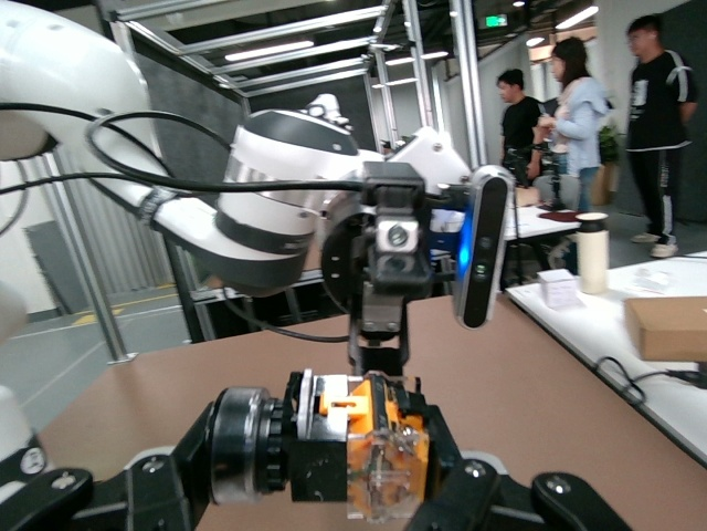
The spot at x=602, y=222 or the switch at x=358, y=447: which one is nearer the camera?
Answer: switch at x=358, y=447
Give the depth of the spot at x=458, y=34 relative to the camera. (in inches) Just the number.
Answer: 44.8
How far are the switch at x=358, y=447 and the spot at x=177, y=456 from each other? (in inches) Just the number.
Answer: 2.0
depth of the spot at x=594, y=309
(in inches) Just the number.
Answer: 42.4
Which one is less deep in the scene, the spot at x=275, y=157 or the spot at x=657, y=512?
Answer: spot at x=275, y=157
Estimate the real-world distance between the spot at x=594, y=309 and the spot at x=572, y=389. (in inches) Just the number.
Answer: 15.2
